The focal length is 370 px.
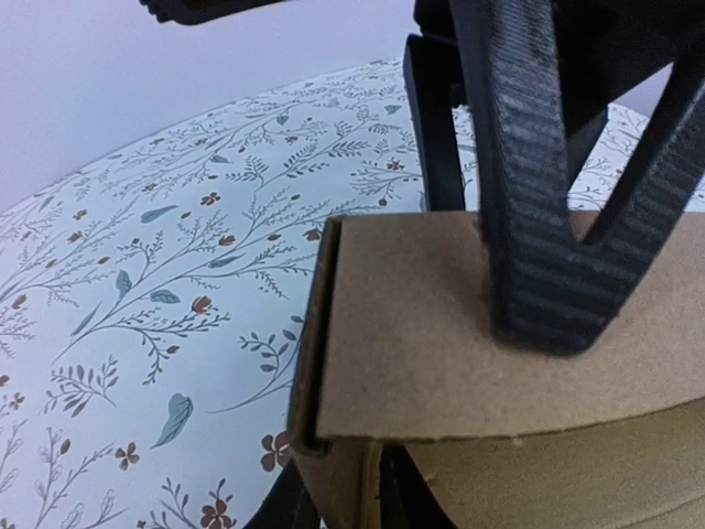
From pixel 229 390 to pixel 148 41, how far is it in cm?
41.6

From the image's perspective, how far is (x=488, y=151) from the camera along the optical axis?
4.8cm

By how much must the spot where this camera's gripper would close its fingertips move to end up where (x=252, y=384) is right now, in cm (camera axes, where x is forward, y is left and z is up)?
(5.8, 4.2, -0.1)

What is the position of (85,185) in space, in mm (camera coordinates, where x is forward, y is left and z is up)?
(330, 283, 78)

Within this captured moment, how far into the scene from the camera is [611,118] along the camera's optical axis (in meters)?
0.348

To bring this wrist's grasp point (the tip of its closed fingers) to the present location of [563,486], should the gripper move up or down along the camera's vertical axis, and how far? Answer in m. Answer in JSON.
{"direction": "down", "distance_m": 0.028}

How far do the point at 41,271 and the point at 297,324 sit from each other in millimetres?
224

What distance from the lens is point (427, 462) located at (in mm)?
112

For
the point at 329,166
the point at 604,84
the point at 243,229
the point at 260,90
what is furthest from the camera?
the point at 260,90

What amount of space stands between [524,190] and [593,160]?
0.304 m

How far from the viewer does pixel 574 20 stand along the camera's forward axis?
64mm

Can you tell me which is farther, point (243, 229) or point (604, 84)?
point (243, 229)

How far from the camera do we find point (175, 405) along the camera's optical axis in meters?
0.144

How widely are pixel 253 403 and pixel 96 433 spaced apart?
0.260ft

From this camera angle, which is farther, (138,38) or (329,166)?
(138,38)

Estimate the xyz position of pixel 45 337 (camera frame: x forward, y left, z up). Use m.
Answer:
(0.176, 0.187, -0.049)

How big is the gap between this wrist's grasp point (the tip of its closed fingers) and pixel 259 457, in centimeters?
5.3

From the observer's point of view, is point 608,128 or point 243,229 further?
point 608,128

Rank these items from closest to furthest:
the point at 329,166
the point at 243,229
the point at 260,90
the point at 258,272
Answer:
the point at 258,272
the point at 243,229
the point at 329,166
the point at 260,90

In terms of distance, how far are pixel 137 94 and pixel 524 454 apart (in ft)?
1.620

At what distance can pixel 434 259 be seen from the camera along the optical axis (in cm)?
6.4

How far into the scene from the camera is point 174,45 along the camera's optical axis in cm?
37.3

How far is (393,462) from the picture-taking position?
0.253 feet

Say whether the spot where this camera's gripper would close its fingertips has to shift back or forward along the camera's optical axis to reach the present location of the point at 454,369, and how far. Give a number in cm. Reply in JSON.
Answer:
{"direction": "back", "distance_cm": 4.2}

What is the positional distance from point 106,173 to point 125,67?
13.2 centimetres

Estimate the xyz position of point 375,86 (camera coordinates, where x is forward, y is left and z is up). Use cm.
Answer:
(44.6, -3.3, 22.0)

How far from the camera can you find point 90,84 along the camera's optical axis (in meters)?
0.333
